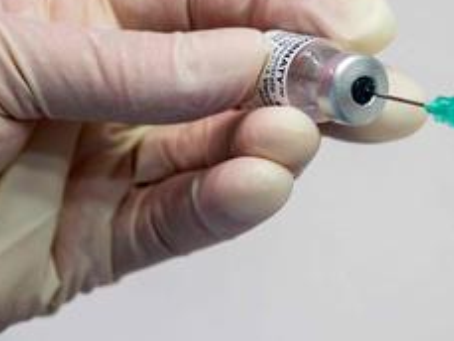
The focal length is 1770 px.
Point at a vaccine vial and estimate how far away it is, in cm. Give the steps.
Pixel: (322, 80)
Edges: (264, 64), (383, 100)
Size in pixels = sqrt((383 - 264)^2 + (100 - 64)^2) = 124 px
True size ≈ 3.1 cm
Distance from the camera = focal length * true size / size in pixels = 1770 * 3.1 / 124 = 44.2 cm
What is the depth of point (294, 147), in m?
0.446
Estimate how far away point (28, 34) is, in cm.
44.8
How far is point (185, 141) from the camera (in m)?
0.493
